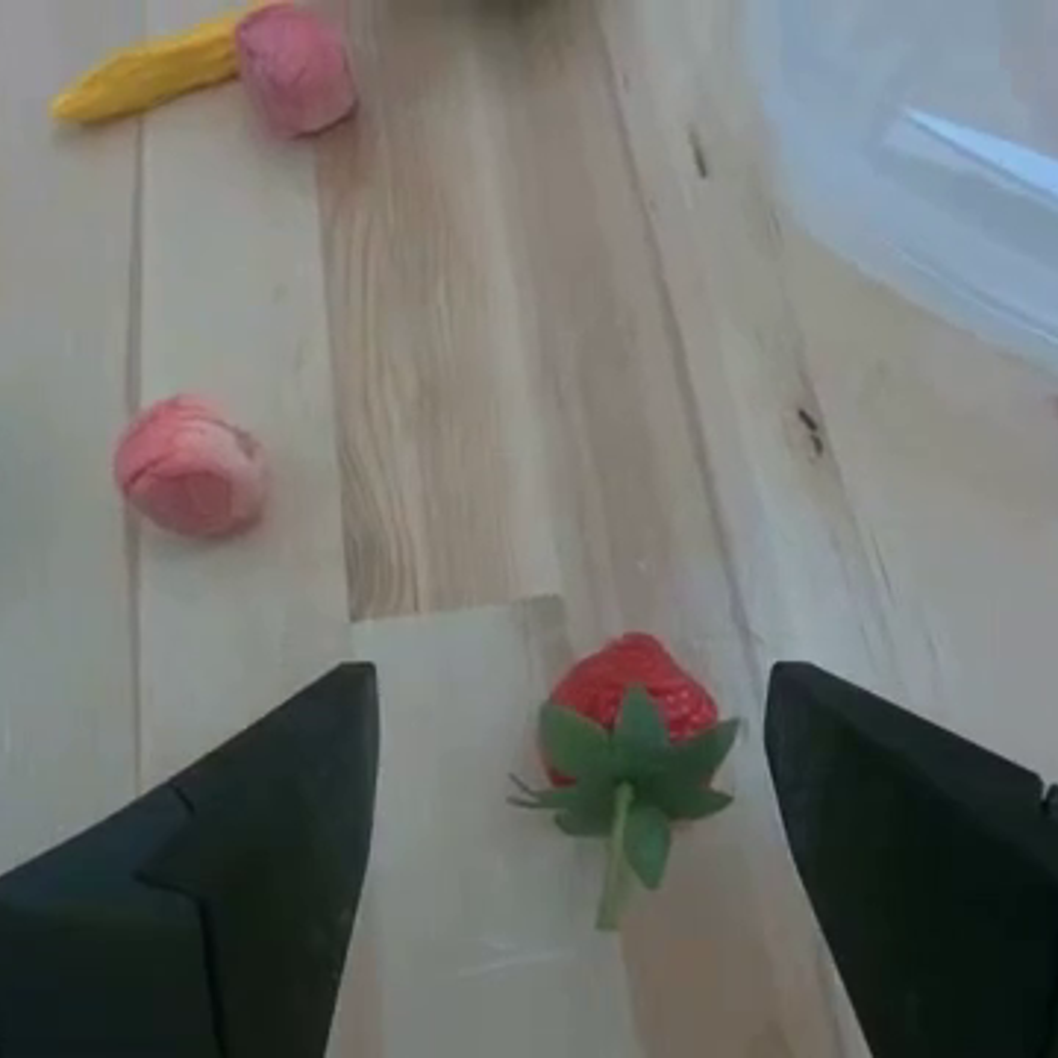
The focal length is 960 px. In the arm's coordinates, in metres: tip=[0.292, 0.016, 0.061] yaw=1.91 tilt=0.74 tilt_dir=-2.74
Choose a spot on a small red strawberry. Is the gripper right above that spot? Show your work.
Small red strawberry: at (636, 721)
Spot straight below the gripper: (567, 764)
Gap right in the picture ≈ 0.011 m
Gap up in the picture ≈ 0.007 m
Picture right, in the arm's axes = (cos(yaw), sin(yaw)) = (cos(1.91), sin(1.91)) = (-0.333, 0.943)
Picture up, in the arm's axes = (-sin(yaw), cos(yaw)) = (-0.943, -0.333)
Move = gap right * picture right + gap up * picture up = 0.011 * (-0.333, 0.943) + 0.007 * (-0.943, -0.333) = (-0.010, 0.008) m
Target = tip + move = (0.292, 0.016) + (-0.010, 0.008) = (0.282, 0.024) m
Distance to move = sqrt((-0.010)^2 + 0.008^2) = 0.013 m
Lined up (within 0.02 m)? 0.013 < 0.02, so yes
